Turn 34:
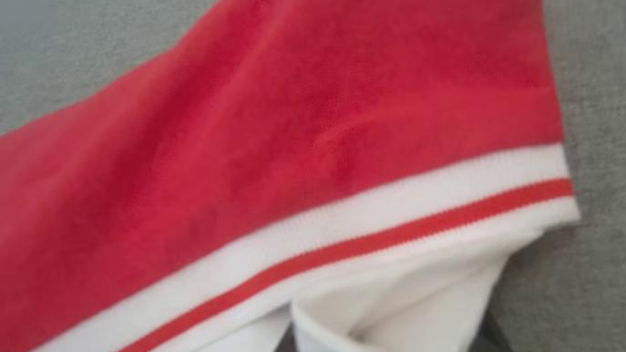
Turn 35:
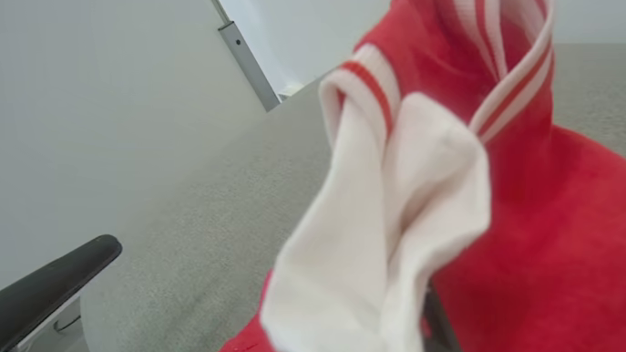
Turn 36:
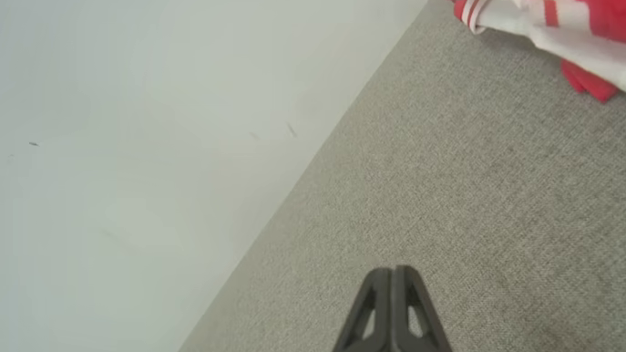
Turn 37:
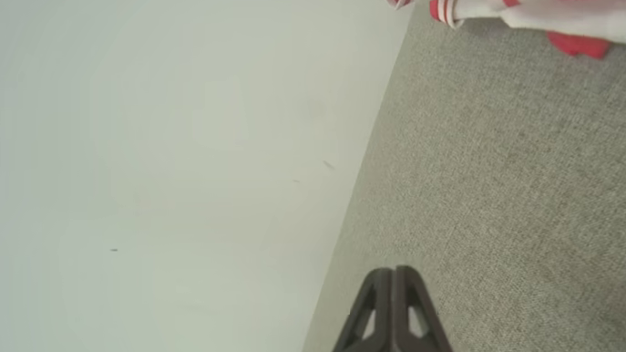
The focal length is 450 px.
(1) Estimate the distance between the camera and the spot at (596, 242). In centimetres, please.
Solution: 12.9cm.
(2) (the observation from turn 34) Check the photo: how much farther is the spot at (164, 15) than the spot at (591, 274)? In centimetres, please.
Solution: 13.3cm.
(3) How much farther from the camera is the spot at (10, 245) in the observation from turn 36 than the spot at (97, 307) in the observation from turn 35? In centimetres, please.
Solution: 21.8cm.
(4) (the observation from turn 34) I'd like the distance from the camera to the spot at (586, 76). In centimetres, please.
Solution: 9.5cm.
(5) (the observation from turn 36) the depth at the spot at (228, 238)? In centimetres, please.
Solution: 66.4cm.
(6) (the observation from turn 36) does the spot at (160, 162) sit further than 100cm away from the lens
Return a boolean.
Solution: False
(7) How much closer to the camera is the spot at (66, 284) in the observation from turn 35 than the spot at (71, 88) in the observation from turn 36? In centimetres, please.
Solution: 32.8cm.
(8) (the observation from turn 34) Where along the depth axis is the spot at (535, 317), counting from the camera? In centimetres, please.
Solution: 7.1cm.
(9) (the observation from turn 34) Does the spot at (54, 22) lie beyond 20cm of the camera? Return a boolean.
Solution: True
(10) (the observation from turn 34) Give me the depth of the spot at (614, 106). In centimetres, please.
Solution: 8.7cm.
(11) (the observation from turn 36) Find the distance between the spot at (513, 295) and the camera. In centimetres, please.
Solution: 14.3cm.
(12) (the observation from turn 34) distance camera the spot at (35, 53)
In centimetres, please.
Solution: 23.6cm.
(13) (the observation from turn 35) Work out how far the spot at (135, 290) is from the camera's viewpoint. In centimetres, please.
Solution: 41.2cm.
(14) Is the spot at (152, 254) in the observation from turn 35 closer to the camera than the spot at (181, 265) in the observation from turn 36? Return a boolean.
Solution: True
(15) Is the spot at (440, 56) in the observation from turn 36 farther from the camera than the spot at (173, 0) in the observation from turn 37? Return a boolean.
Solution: False
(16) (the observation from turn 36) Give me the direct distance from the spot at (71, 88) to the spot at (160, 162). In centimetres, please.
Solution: 11.5cm.
